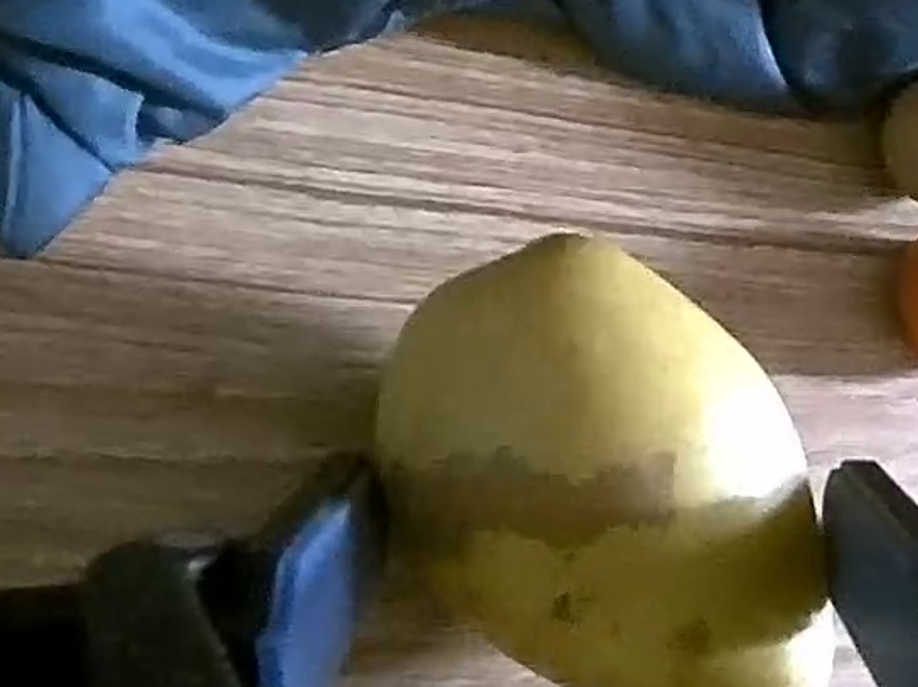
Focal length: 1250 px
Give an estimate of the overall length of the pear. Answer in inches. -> Maybe 2.5 inches.
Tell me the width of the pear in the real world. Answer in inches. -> Roughly 1.7 inches.
